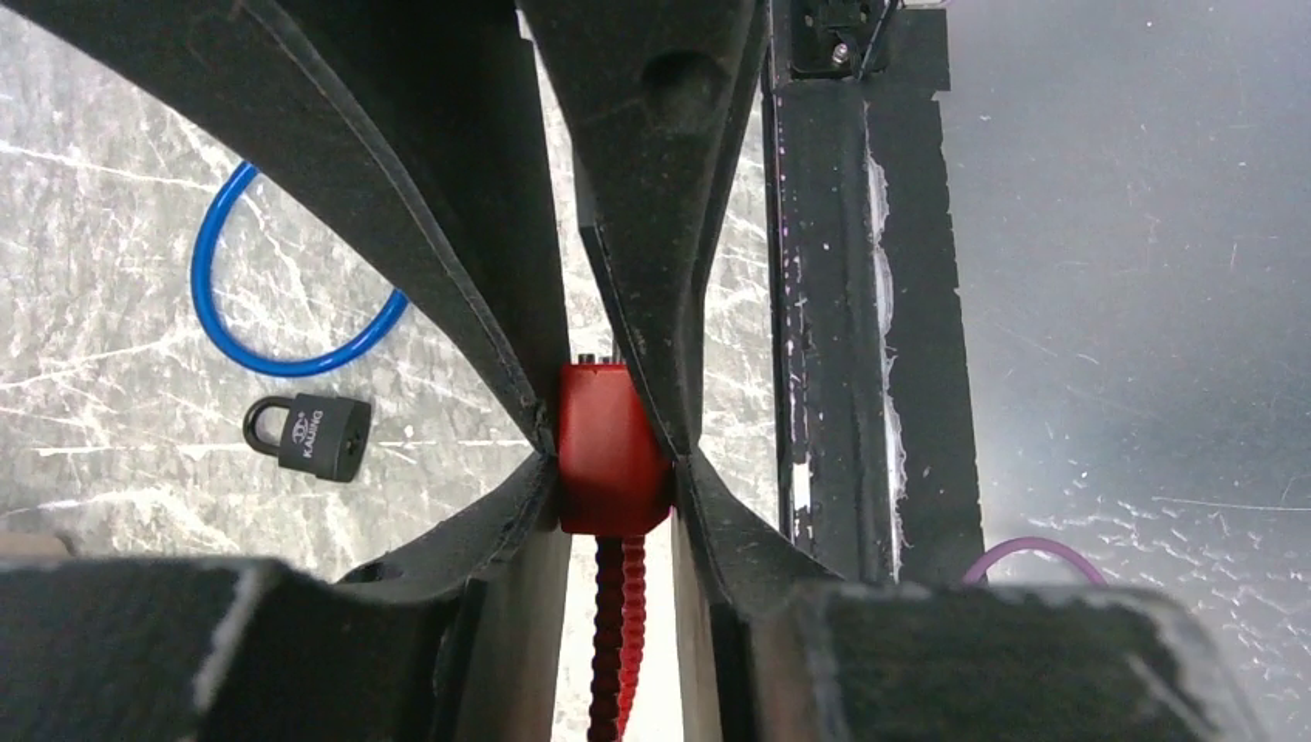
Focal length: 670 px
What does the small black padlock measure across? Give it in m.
The small black padlock: about 0.052 m.

